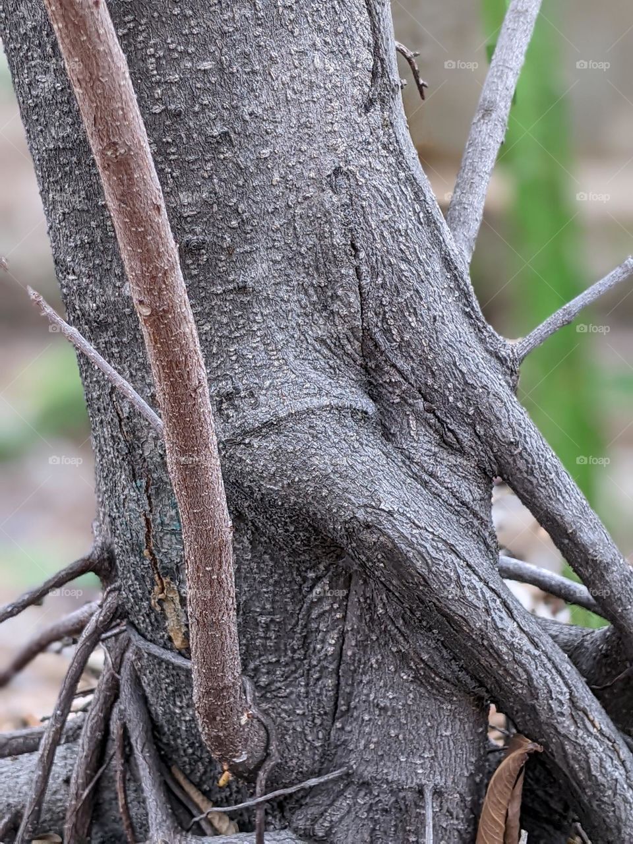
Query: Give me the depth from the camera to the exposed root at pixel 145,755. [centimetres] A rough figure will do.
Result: 54
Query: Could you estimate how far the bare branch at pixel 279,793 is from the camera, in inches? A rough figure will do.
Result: 19
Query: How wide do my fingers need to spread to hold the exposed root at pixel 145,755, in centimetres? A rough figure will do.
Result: 1
